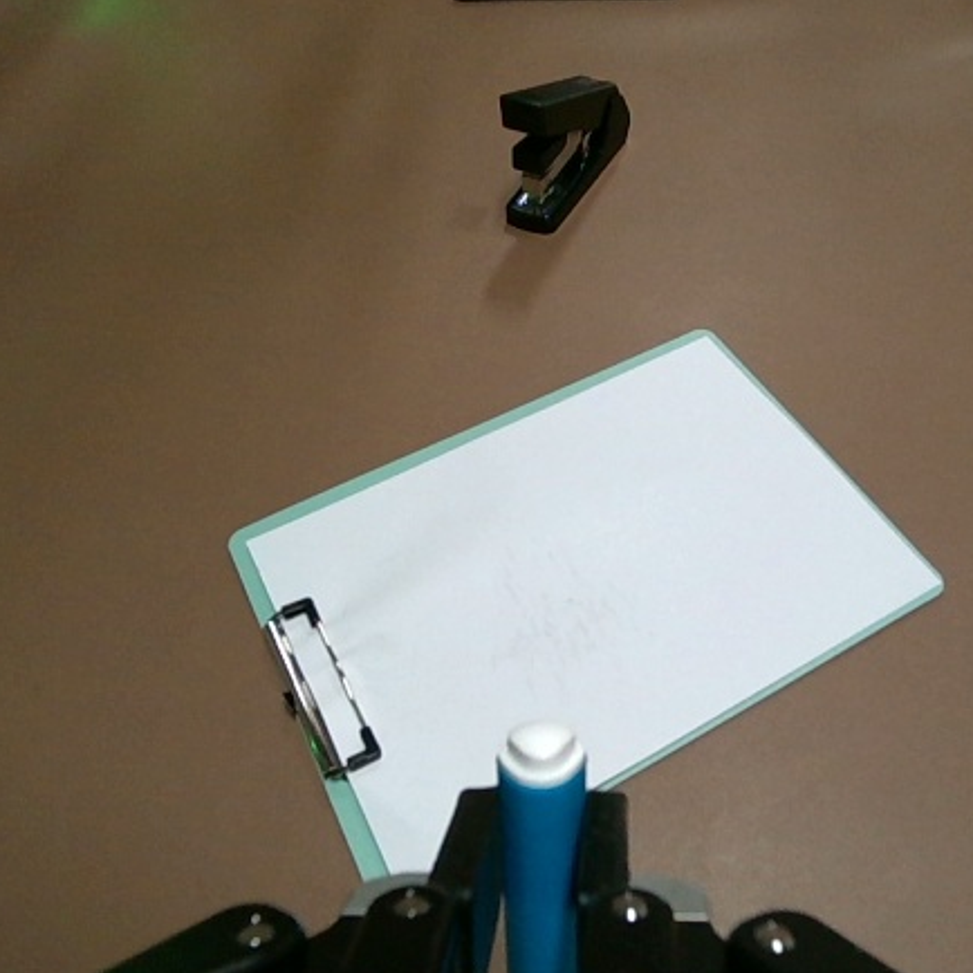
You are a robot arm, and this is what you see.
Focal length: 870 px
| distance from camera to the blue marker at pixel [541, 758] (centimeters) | 14 |
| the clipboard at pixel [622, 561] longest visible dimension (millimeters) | 309 |
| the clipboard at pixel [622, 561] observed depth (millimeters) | 449 |
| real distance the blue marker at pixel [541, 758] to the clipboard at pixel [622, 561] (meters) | 0.31 |
